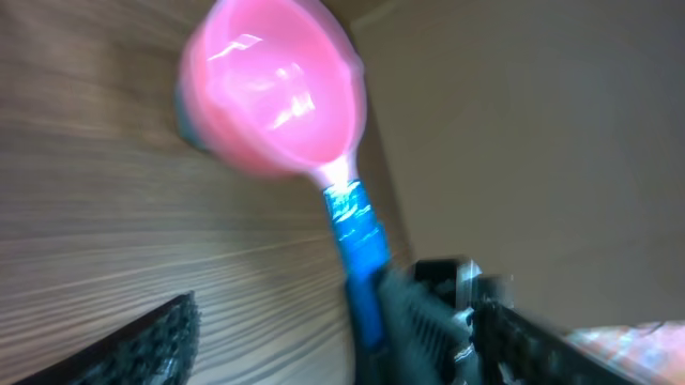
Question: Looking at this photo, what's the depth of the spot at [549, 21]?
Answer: approximately 632 mm

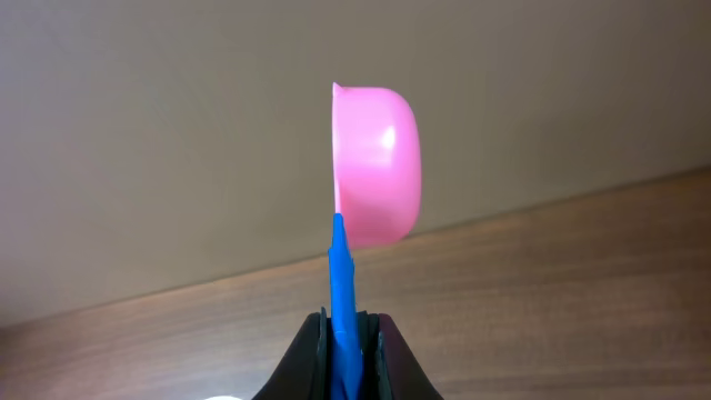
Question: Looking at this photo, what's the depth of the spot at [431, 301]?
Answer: approximately 487 mm

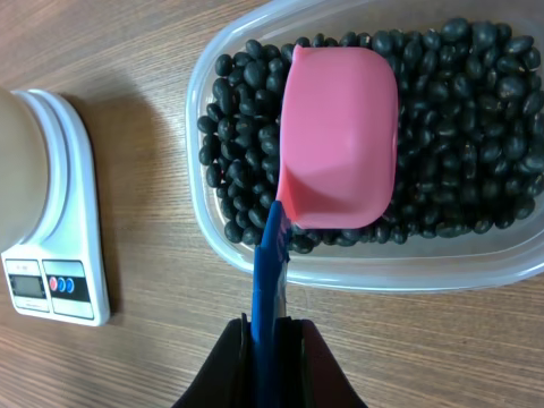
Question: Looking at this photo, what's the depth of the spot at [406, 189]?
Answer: approximately 163 mm

